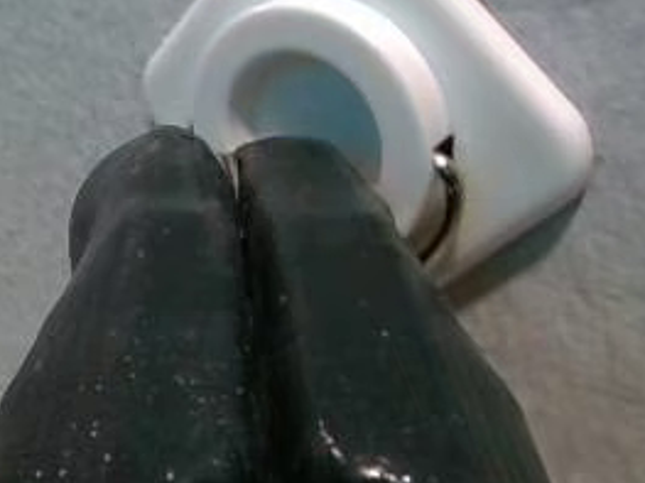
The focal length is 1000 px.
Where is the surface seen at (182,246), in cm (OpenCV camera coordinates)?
(-1.2, 0.0, 8.2)

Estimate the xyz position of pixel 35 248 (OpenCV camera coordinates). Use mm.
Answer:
(-46, 1, 155)

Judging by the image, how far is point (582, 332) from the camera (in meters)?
0.109

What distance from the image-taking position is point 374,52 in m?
0.099

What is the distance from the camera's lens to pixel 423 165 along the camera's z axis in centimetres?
10.0

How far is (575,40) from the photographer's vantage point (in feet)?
0.317

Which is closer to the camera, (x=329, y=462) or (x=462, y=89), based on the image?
(x=329, y=462)

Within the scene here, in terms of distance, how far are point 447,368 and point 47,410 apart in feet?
0.093

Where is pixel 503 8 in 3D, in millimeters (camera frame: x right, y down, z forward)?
(17, -23, 99)

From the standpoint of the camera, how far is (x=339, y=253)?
0.287 ft

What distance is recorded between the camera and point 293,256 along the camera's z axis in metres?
0.086

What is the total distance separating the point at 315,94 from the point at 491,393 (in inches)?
1.66

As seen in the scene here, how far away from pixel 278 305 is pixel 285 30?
37 mm

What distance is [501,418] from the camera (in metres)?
0.075

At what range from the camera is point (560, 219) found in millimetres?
104

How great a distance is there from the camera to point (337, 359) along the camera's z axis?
0.221 feet

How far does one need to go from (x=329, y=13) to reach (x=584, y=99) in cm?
2.6

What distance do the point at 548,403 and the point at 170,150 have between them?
1.93 inches
